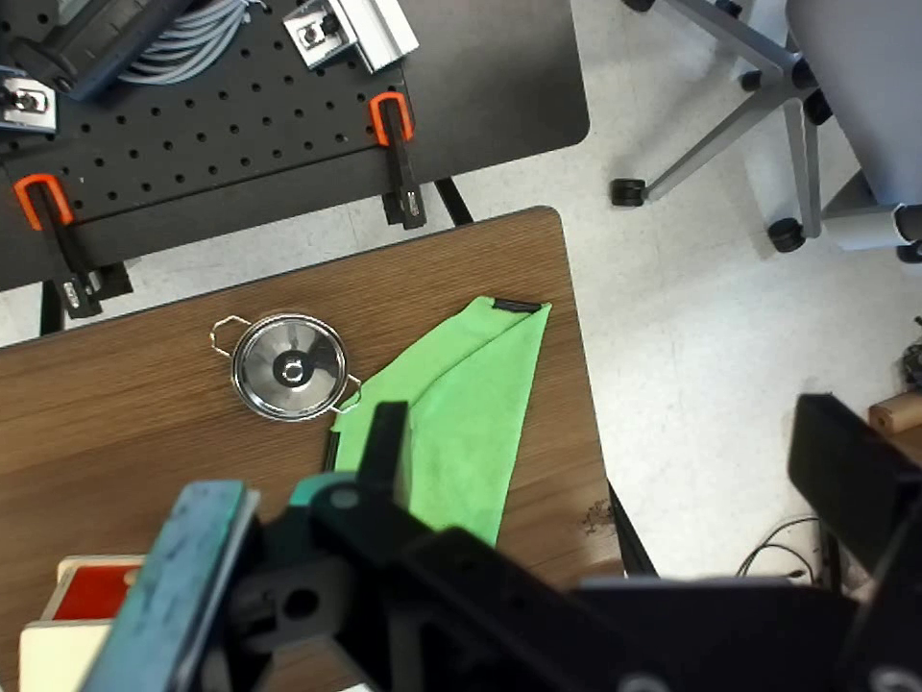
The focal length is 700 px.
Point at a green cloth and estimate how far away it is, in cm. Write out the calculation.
Pixel: (461, 373)
Edge pixels: (361, 387), (521, 424)
Apparent size = sqrt((521 - 361)**2 + (424 - 387)**2) = 164 px
Actual size ~ 16.3 cm
Depth = focal length * actual size / apparent size = 700 * 16.3 / 164 = 69.6 cm
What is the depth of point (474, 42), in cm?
58.9
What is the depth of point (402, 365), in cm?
68.3
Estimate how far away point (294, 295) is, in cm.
64.4
